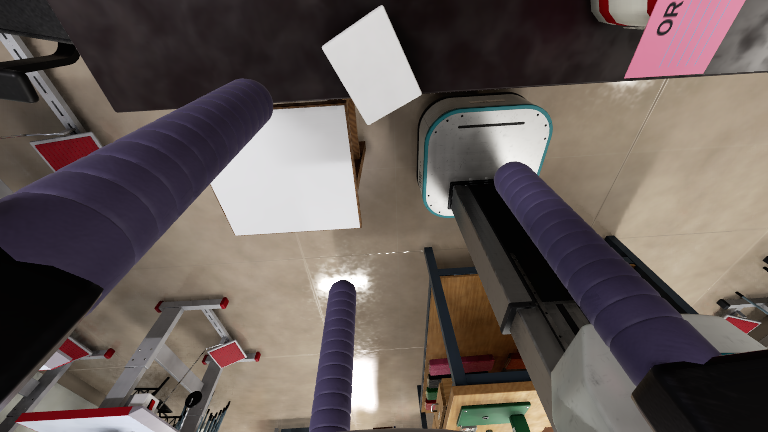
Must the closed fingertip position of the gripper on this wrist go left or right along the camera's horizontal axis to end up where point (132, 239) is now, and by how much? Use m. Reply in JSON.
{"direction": "left", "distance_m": 0.033}

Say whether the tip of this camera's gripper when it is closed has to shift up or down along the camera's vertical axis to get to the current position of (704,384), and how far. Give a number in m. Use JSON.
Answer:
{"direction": "down", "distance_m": 0.039}

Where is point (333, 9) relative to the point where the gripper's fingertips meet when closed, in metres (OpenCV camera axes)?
(-0.050, -0.217, 0.162)

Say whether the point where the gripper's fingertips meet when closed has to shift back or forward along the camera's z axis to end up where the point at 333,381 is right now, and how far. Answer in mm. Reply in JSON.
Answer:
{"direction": "back", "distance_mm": 18}

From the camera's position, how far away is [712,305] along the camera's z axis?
2281 mm

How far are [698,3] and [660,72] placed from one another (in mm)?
52

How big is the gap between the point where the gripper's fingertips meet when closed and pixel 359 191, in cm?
136.2

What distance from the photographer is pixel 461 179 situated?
117.4 centimetres

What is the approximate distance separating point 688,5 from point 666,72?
52 mm

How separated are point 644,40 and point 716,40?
6.7 centimetres

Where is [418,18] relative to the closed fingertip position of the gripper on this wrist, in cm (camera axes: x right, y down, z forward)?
(4.4, -21.3, 17.0)

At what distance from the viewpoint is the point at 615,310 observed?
6.7 cm

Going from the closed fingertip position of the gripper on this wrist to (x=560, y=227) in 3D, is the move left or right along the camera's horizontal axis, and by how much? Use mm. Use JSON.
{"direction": "right", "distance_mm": 62}

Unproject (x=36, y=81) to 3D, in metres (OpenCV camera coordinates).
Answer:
(-1.346, -0.521, 1.073)

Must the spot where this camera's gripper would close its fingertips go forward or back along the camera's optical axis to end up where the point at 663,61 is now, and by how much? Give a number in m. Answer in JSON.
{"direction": "forward", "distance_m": 0.118}

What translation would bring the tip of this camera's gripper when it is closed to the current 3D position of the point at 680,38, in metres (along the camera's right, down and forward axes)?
(0.271, -0.150, 0.107)

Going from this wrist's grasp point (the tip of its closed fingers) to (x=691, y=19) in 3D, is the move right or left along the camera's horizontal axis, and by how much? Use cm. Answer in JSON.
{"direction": "right", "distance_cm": 27.1}

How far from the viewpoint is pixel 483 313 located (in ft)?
5.853

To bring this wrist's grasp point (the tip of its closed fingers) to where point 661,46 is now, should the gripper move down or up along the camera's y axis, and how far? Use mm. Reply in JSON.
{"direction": "up", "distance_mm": 145}

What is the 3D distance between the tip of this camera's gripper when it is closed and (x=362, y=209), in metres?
1.427
